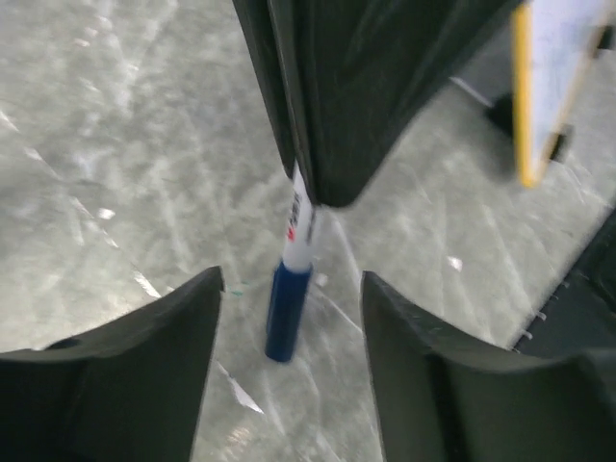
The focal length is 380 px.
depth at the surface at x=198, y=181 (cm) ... 25
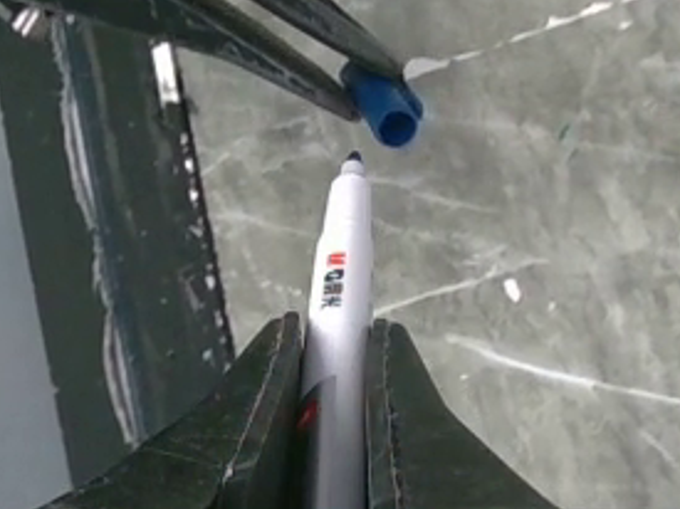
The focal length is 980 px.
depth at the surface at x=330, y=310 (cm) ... 14
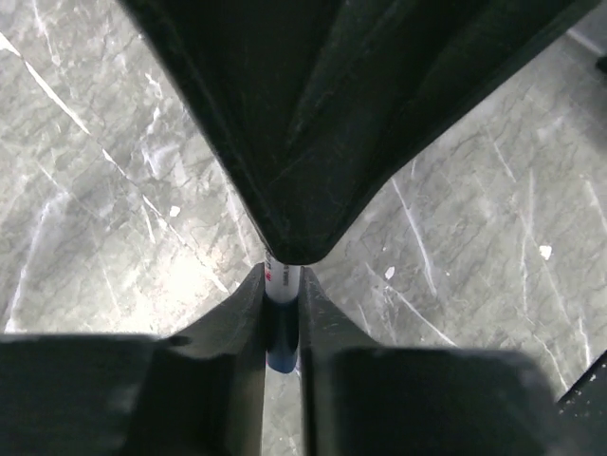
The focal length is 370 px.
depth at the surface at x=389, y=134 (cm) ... 7
